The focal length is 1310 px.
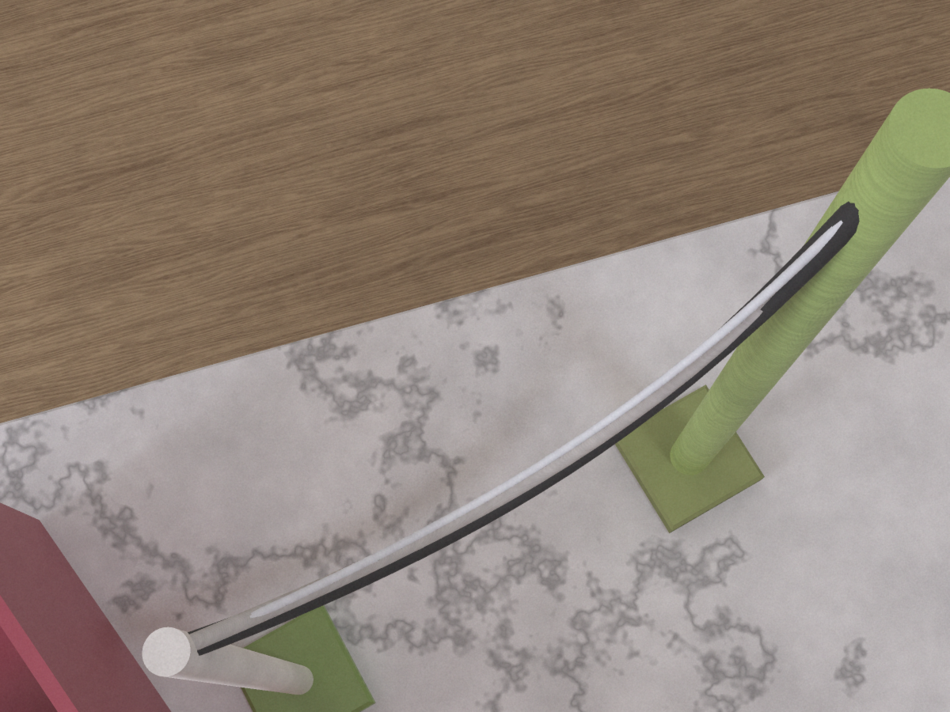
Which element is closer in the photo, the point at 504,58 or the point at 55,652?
the point at 55,652

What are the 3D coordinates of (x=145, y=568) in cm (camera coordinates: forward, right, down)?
(73.9, -18.7, 12.0)

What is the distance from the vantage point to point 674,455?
72.1cm

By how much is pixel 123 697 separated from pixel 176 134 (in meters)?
1.162

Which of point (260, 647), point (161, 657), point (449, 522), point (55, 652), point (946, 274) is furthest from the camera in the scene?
point (946, 274)

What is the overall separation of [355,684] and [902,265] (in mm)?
403

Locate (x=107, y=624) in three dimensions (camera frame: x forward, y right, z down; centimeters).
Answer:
(72.1, -20.3, 14.9)

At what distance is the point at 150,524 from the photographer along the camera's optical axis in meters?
0.746

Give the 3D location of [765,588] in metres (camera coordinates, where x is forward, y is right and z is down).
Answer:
(0.731, 0.163, 0.131)

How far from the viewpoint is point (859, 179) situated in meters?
0.357

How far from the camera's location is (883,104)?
1688 mm

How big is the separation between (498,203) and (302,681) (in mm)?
1059

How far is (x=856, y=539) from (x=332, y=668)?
30.2cm

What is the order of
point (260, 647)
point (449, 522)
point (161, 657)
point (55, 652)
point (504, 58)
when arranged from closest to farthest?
point (161, 657) → point (449, 522) → point (55, 652) → point (260, 647) → point (504, 58)

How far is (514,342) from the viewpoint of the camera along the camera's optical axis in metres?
0.772

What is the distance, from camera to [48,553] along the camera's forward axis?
2.329 feet

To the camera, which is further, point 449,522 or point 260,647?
point 260,647

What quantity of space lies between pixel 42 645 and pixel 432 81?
1.240 metres

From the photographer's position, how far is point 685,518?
0.728 metres

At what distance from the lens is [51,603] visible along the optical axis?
639 mm

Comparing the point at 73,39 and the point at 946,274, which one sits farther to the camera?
the point at 73,39

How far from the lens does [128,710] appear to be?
63.3cm

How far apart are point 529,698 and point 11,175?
4.005ft
